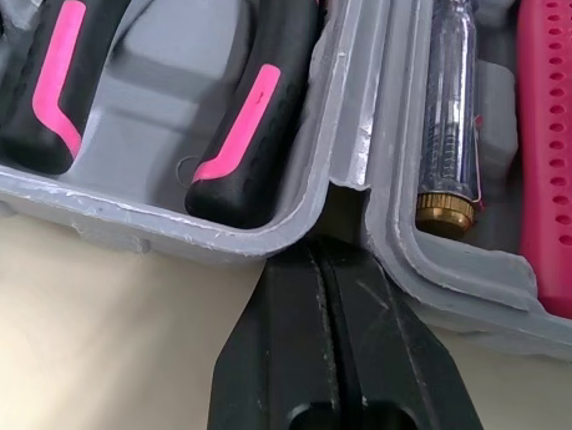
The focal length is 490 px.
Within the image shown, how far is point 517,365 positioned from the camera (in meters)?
0.100

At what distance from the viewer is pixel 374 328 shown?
66mm

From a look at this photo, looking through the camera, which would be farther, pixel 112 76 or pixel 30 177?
pixel 112 76

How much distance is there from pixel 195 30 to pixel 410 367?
0.075 meters

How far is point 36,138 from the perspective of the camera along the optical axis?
7.7 centimetres

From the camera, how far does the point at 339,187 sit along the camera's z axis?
0.085m

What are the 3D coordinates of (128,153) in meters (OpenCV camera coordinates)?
(-0.031, -0.012, 0.094)

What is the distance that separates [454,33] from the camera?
11.0 centimetres

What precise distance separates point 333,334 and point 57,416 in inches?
2.16

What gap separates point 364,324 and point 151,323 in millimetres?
46

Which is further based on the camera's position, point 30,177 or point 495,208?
point 495,208

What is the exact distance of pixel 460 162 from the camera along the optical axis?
0.096 meters

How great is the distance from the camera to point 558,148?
103 mm

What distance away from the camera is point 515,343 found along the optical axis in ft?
0.287

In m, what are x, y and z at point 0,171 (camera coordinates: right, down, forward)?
(-0.044, -0.007, 0.073)

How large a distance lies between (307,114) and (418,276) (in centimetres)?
3.5

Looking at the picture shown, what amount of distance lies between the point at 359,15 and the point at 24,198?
6.9cm

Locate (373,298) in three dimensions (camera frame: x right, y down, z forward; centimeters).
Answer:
(1.2, 1.2, 7.1)

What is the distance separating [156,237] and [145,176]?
0.021 meters

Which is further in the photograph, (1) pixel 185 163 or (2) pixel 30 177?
(1) pixel 185 163

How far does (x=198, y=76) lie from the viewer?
0.096 m
